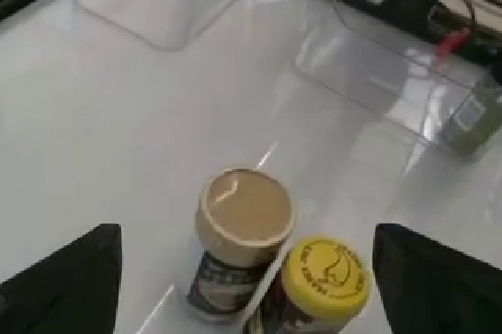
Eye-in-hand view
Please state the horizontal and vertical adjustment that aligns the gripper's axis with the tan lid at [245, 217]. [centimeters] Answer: You'd move 1.3 centimeters to the right and 7.9 centimeters down.
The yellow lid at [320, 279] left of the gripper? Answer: no
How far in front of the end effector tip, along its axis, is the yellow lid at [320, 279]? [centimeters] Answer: About 14.1 centimeters, forward only.
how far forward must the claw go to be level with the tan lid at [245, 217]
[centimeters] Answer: The tan lid at [245, 217] is 16.9 centimeters ahead.
